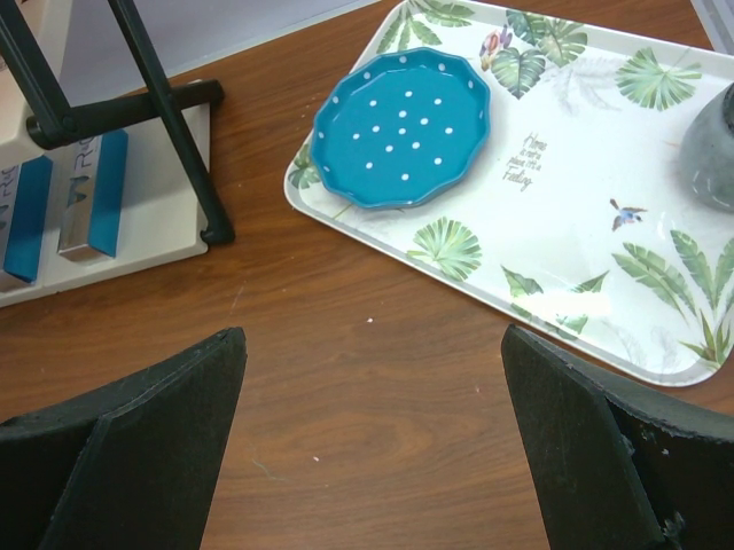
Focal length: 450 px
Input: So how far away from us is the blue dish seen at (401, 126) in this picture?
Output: 0.484 metres
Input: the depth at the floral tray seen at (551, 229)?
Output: 0.415 metres
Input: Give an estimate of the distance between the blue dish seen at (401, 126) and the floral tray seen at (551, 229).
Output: 0.192 metres
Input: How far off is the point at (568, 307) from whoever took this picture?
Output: 0.392 metres
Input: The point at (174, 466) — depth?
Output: 0.099 metres
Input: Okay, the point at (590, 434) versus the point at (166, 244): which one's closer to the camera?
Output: The point at (590, 434)
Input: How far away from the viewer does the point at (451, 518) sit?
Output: 0.374 metres
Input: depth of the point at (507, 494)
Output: 0.367 metres
